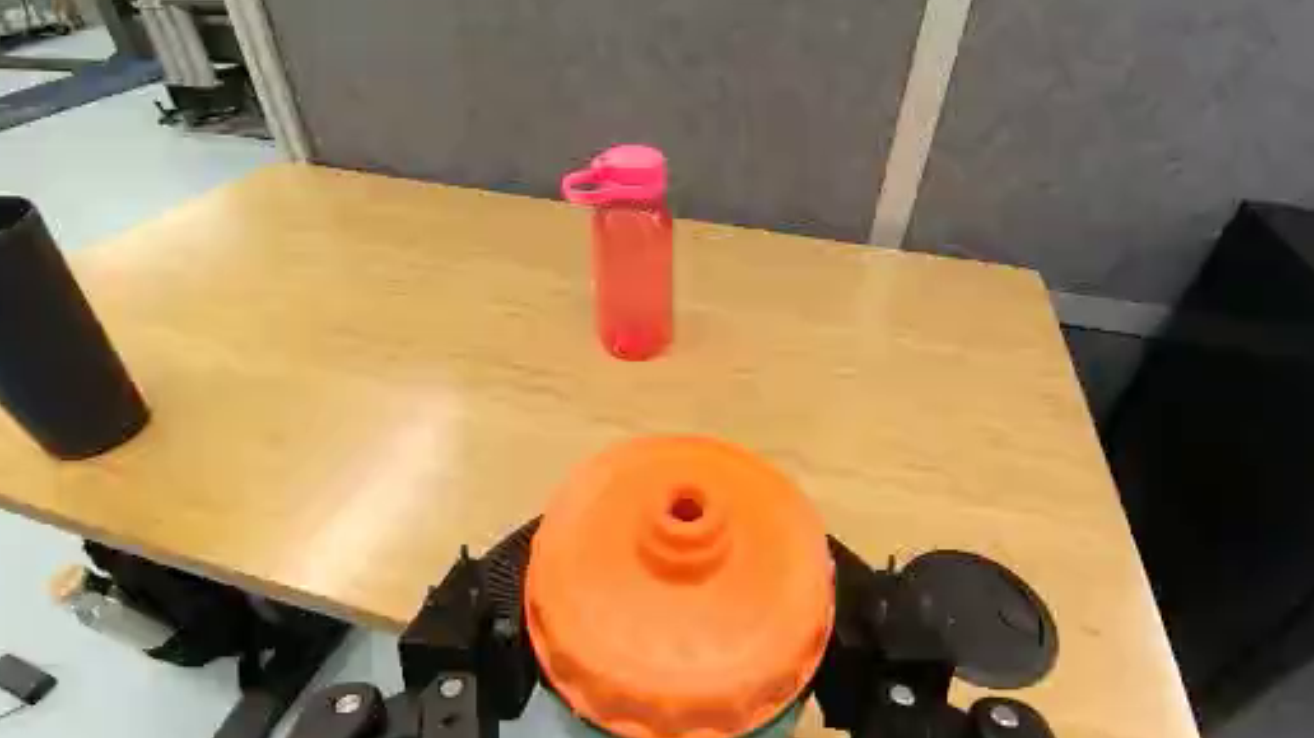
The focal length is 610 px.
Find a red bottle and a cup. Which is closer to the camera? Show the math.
Red bottle: pixel (632, 283), depth ≈ 50.8 cm
Cup: pixel (29, 337), depth ≈ 37.3 cm
Compare the depths: 37.3 < 50.8
Closer to the camera: cup
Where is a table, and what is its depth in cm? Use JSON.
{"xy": [907, 377], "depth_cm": 55.6}
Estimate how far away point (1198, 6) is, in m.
0.56
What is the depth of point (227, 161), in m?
2.80
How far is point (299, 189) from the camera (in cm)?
83.2
